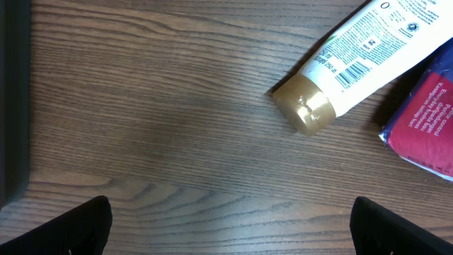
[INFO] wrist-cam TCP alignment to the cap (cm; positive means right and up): [5.9, 1.2]
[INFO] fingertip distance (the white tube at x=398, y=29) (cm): 18.4
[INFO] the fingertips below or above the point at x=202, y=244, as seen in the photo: above
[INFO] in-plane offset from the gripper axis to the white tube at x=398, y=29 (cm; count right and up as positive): [12.9, 6.4]
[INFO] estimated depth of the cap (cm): 16.9
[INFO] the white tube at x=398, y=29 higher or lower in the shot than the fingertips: higher
